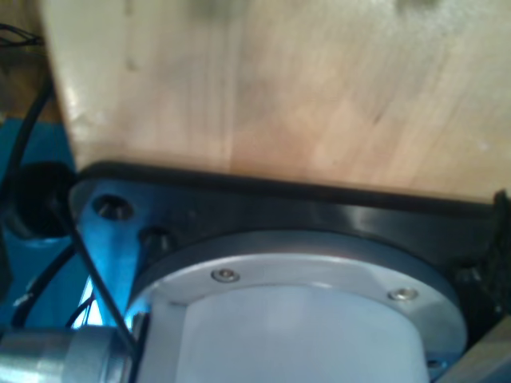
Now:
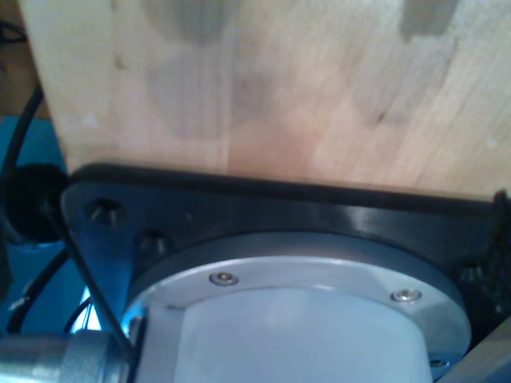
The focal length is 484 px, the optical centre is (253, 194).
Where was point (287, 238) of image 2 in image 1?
[286, 237]
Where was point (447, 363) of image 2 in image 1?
[443, 363]
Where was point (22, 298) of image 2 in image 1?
[26, 295]
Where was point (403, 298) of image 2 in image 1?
[400, 297]
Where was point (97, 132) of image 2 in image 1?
[106, 131]
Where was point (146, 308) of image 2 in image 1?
[149, 304]
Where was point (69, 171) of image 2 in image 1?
[78, 169]
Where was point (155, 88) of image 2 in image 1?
[163, 89]
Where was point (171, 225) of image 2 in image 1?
[175, 222]
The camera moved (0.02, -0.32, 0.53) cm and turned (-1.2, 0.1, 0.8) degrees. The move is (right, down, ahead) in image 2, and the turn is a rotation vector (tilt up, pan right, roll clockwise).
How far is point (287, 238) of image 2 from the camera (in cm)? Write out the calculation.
Match in image 1: (286, 237)
Lens distortion: small
Corrected for the turn = (286, 237) rotated by (1.2, -0.1, -0.8) degrees = (286, 226)
Shift in y = 226 - 238 = -12 px
Pixels from centre = 226 - 194 = 32 px
Depth = (focal length * move down - pixels from centre * move ahead) / shift = (484 * (-0.32) - 32 * 0.53) / (-12) = (-154.88 - 16.96) / (-12) = -171.84 / (-12) = 14.3 cm
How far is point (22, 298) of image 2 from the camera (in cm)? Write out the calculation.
Match in image 1: (26, 295)
Lens distortion: small
Corrected for the turn = (26, 295) rotated by (1.2, -0.1, -0.8) degrees = (27, 288)
Shift in y = 288 - 298 = -10 px
Pixels from centre = 288 - 194 = 94 px
Depth = (focal length * move down - pixels from centre * move ahead) / shift = (484 * (-0.32) - 94 * 0.53) / (-10) = (-154.88 - 49.82) / (-10) = -204.7 / (-10) = 20.5 cm
